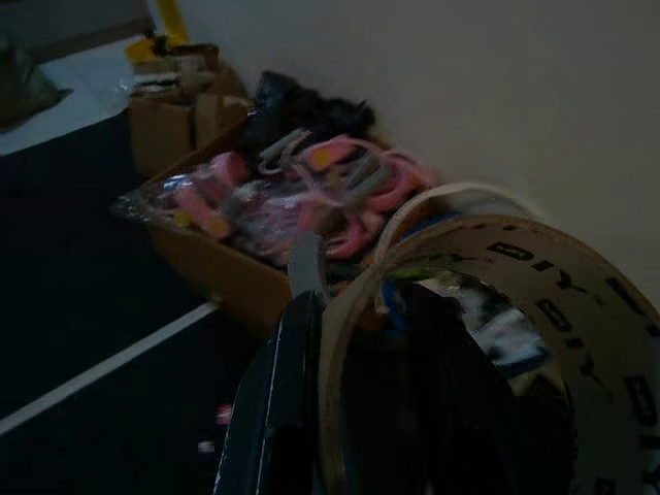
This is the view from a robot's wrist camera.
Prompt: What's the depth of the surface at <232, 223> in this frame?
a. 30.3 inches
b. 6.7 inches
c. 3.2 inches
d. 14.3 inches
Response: a. 30.3 inches

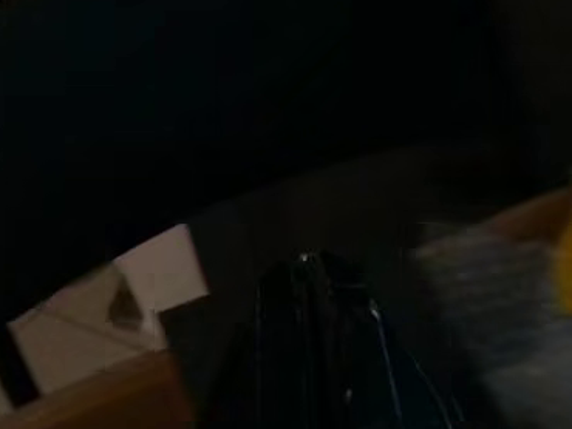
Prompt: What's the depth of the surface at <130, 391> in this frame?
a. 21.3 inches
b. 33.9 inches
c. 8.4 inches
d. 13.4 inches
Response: d. 13.4 inches

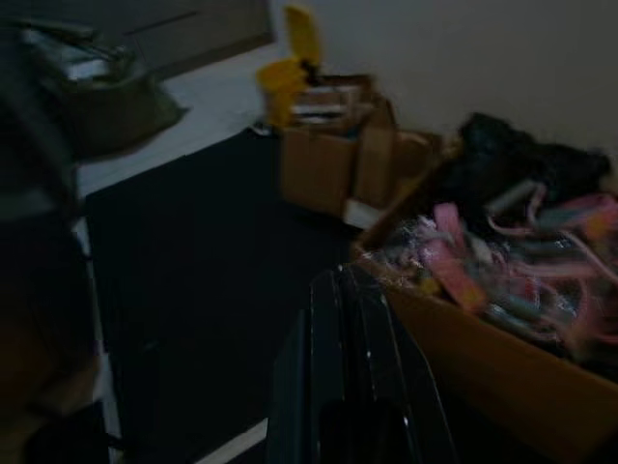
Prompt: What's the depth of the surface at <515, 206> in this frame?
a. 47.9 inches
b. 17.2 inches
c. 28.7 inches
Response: c. 28.7 inches

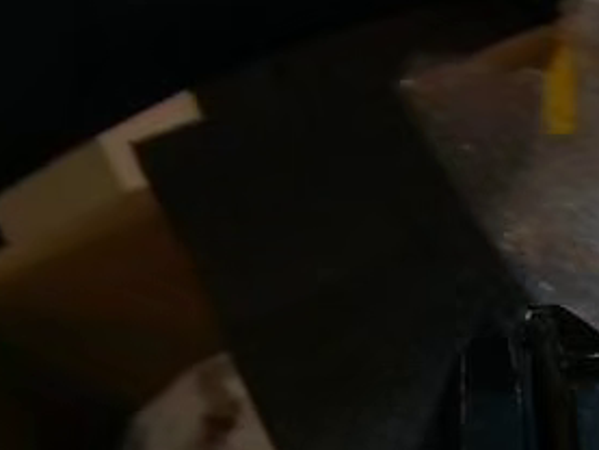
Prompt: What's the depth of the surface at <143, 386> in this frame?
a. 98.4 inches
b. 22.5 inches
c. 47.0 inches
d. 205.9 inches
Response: b. 22.5 inches

